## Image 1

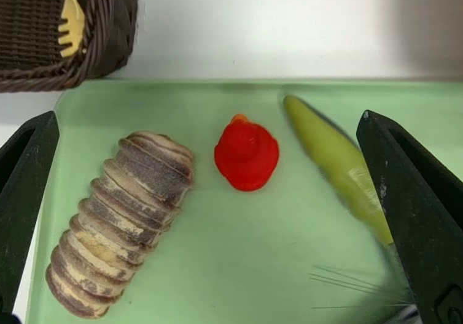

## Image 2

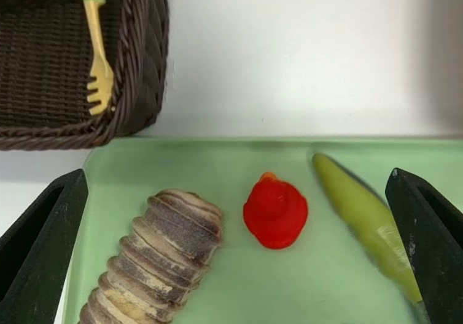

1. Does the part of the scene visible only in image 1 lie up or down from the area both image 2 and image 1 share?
down
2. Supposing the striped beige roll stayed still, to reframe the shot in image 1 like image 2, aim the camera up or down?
up
